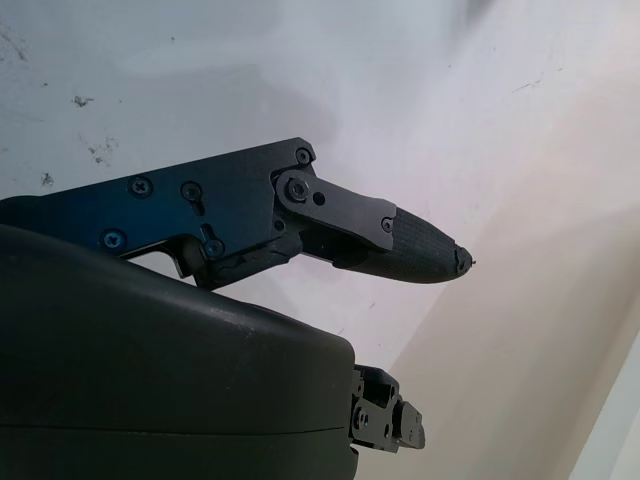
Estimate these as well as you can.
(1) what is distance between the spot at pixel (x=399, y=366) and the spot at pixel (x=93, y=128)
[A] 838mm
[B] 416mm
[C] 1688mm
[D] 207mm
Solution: B
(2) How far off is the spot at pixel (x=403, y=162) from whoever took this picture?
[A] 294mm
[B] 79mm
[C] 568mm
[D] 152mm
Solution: A
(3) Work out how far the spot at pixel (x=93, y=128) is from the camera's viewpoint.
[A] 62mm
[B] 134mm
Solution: B
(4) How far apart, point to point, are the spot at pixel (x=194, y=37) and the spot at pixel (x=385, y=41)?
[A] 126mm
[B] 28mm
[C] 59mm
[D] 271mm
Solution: A
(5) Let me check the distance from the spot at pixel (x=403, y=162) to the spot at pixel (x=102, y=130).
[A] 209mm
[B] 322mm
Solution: A
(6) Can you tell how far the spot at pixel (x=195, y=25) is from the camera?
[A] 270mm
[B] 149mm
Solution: B
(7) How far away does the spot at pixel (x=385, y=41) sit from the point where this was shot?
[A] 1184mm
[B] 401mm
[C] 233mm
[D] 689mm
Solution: C
